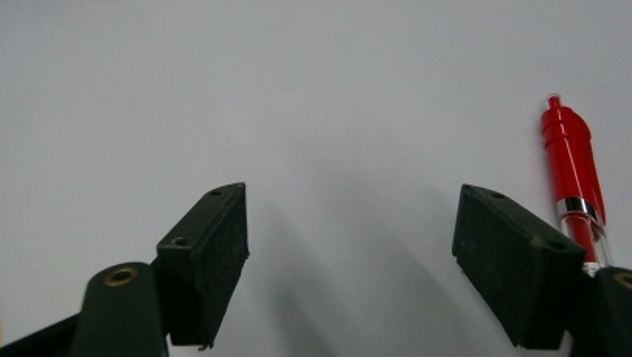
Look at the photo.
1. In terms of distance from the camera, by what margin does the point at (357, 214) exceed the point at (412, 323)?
Roughly 2 cm.
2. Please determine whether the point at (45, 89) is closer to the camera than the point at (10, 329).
No.
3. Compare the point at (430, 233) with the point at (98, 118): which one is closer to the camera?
The point at (430, 233).
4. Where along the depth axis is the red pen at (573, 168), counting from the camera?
Roughly 12 cm.
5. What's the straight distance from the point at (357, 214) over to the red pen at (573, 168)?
Roughly 8 cm.
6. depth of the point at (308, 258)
Roughly 12 cm.
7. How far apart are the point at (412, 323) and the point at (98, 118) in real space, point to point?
Roughly 17 cm.
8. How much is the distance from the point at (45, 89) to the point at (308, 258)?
Roughly 18 cm.
